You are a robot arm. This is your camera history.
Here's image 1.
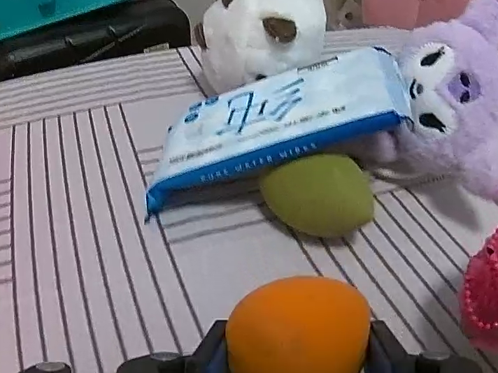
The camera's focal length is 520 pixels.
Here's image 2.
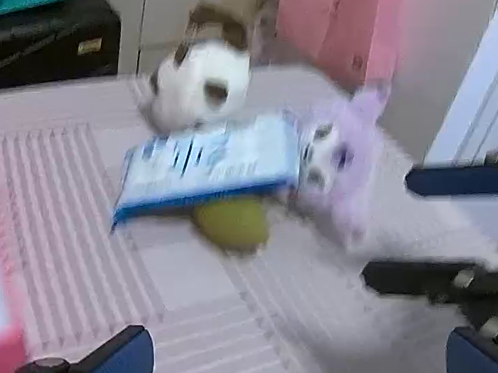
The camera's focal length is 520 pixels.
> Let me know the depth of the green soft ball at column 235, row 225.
About 13.4 in from the camera.
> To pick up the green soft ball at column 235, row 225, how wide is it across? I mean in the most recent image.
Roughly 1.9 in.
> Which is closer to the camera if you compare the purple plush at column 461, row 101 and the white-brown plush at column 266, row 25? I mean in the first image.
The purple plush is closer to the camera.
